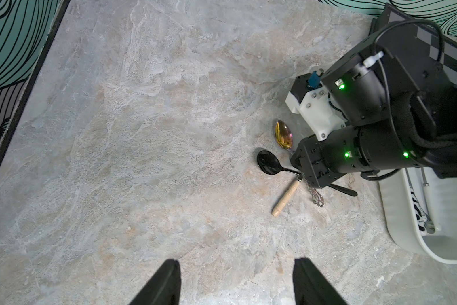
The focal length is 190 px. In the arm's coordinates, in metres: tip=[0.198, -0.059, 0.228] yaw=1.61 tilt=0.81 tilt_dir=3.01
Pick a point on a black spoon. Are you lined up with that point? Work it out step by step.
Black spoon: pixel (270, 166)
Where the gripper would land if it went straight down: (213, 240)
Offset right in the picture: about 0.097 m
Offset up in the picture: about 0.114 m
Picture right, in the arm's axes = (cos(yaw), sin(yaw)) = (cos(1.61), sin(1.61)) = (-0.039, 0.999)
Picture up, in the arm's axes = (-sin(yaw), cos(yaw)) = (-0.999, -0.039)
Move = offset right * picture right + offset up * picture up = 0.097 * (-0.039, 0.999) + 0.114 * (-0.999, -0.039) = (-0.118, 0.092) m
Goal = tip + move = (0.198, -0.059) + (-0.118, 0.092) = (0.080, 0.033) m
Distance to move = sqrt((-0.118)^2 + 0.092^2) = 0.150 m
Lined up (within 0.02 m)? 0.150 >= 0.02, so no
